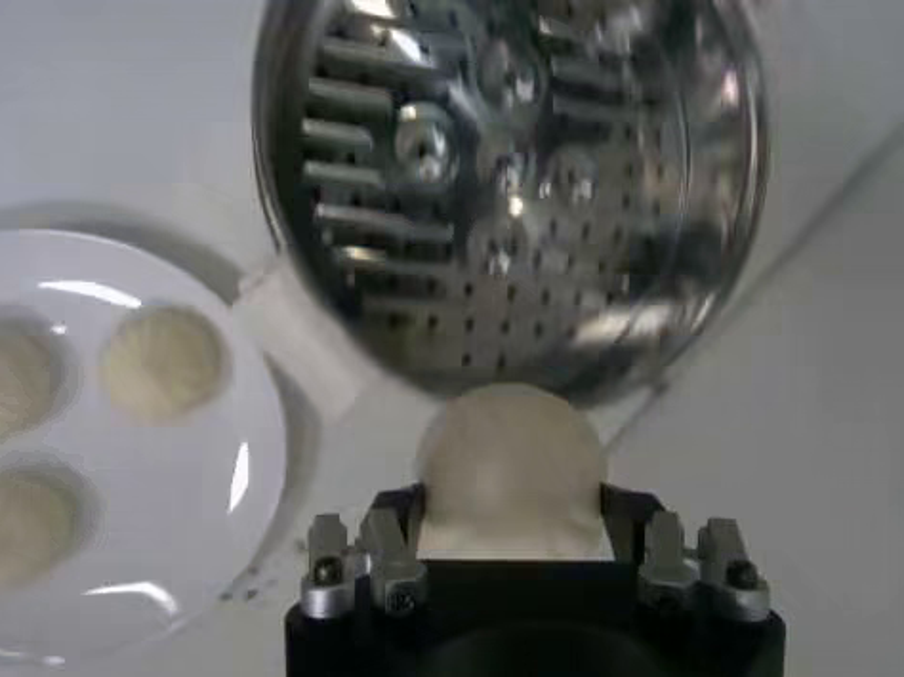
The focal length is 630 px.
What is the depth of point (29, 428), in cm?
45.4
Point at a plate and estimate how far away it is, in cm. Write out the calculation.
Position in the image: (178, 485)
Opposite edges: (76, 235), (76, 658)
Size in pixels = 658 − 235 = 423 px
Actual size ≈ 31.9 cm
Depth = focal length × actual size ÷ size in pixels = 630 × 31.9 ÷ 423 = 47.5 cm
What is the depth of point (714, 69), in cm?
37.4
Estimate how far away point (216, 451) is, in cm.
49.0
